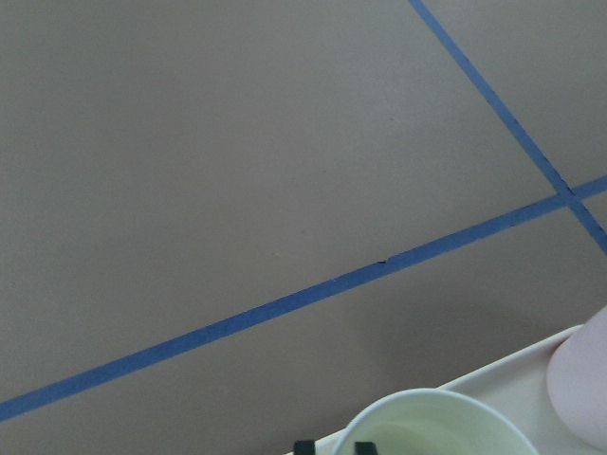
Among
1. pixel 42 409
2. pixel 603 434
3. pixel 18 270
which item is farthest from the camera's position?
pixel 18 270

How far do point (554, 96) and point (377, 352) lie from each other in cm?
23.9

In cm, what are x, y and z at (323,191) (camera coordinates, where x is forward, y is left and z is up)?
(29.5, -1.3, 2.6)

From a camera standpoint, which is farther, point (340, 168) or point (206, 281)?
point (340, 168)

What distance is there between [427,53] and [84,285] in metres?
0.303

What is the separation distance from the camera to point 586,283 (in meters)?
0.262

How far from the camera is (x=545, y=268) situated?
26.7 cm

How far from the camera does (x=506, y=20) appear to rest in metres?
0.369

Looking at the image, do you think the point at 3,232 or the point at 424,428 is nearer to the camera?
the point at 424,428

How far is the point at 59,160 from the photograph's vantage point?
1.021 feet

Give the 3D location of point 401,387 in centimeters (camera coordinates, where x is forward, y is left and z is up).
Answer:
(23.7, -5.3, -8.5)

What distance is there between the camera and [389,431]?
8.23 inches

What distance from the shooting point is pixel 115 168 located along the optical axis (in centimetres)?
30.7

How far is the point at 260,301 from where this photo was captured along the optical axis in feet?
0.855

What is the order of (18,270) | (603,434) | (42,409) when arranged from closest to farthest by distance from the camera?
(603,434)
(42,409)
(18,270)

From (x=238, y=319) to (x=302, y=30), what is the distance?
248 millimetres

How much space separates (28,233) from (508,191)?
31.5cm

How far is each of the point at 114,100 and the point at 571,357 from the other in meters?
0.339

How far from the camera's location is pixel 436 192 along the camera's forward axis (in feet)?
0.961

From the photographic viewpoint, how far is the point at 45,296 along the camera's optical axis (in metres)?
0.265

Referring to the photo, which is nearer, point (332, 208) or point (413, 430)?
point (413, 430)

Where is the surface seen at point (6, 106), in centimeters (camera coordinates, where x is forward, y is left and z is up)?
(33.6, 22.8, 9.5)

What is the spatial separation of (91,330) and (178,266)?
60 mm
